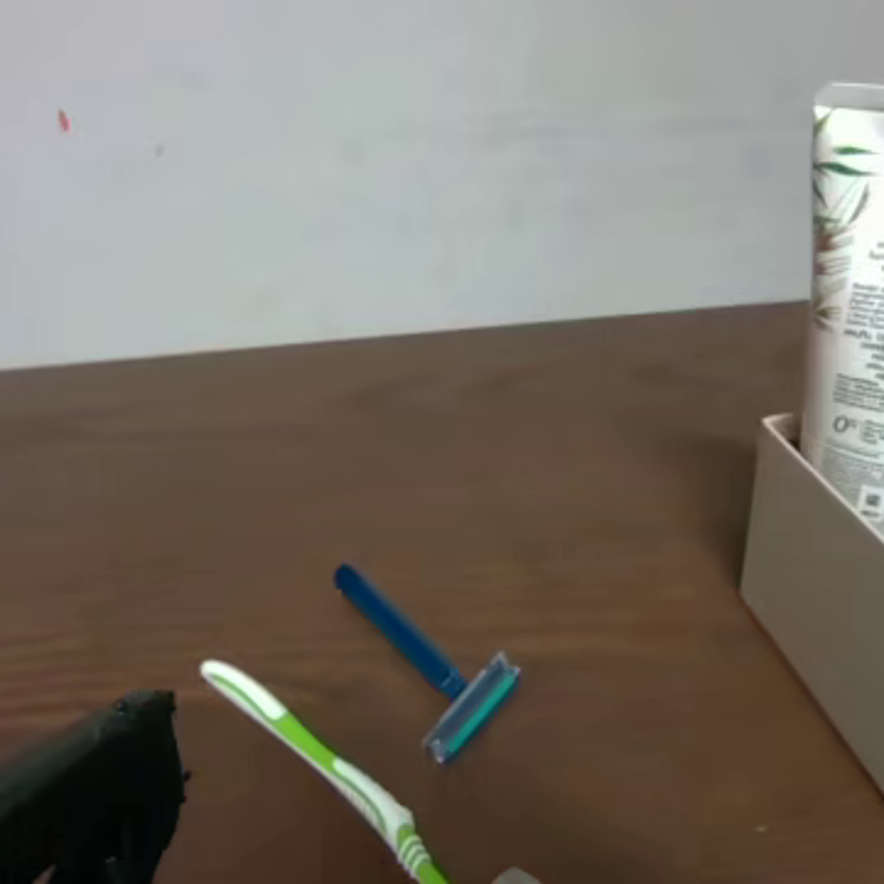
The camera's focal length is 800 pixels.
Query: How far away is the blue razor at (x=475, y=696) from the hand's fingertips? Answer in centimeters. Answer in JSON.
Result: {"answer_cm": 21.8}
Query: How far away is the toothbrush at (x=234, y=686) from the hand's fingertips? Answer in centimeters. Answer in JSON.
Result: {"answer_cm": 25.0}
